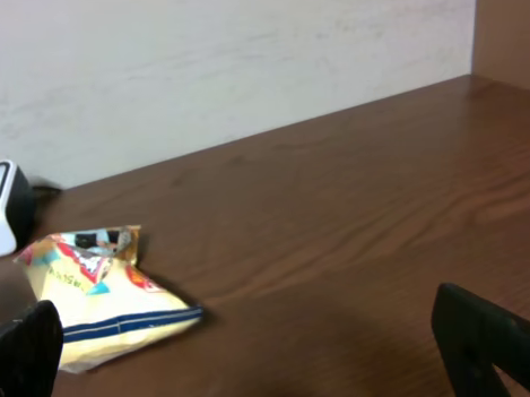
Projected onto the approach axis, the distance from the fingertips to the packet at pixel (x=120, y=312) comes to 0.136 meters.
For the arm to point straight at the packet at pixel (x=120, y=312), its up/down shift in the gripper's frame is 0.122 meters down.
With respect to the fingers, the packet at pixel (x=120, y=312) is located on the left.
